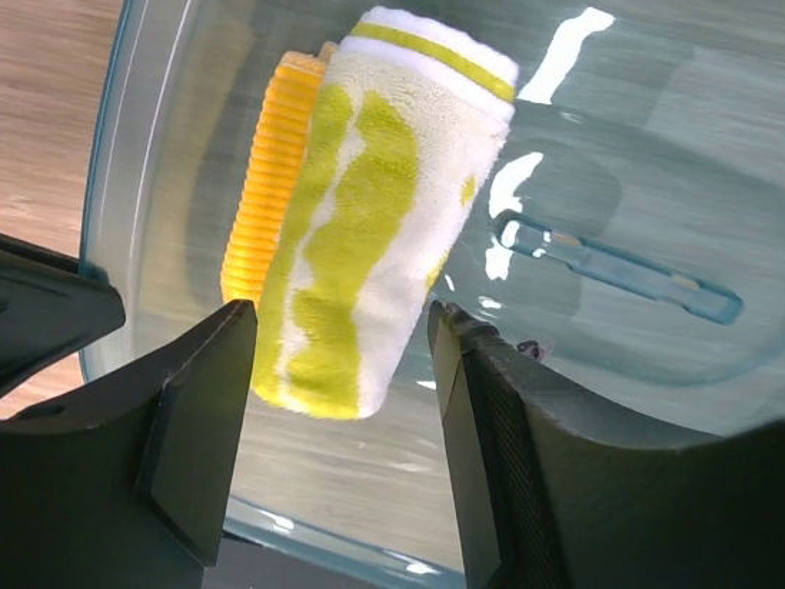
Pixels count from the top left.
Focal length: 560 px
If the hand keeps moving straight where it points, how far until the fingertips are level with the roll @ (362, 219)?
About 29 mm along the axis.
